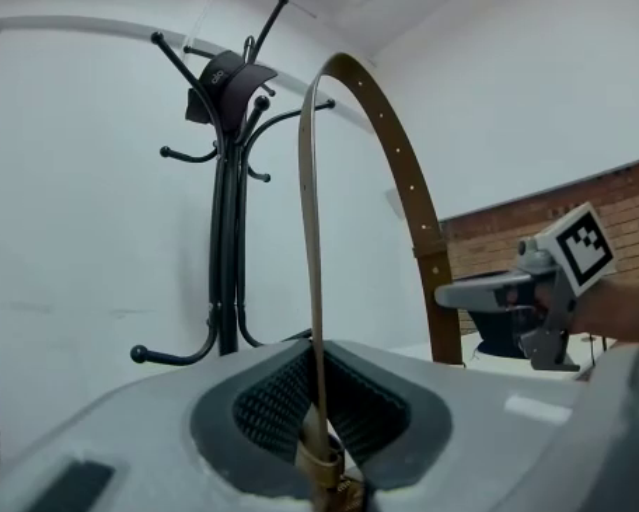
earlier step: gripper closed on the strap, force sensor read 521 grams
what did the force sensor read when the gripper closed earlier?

the force sensor read 521 grams.

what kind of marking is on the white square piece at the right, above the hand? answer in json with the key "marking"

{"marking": "black and white square fiducial marker"}

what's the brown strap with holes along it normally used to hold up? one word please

trousers

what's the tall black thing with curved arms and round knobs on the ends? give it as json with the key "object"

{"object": "coat rack"}

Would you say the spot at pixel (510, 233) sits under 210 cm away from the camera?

Yes

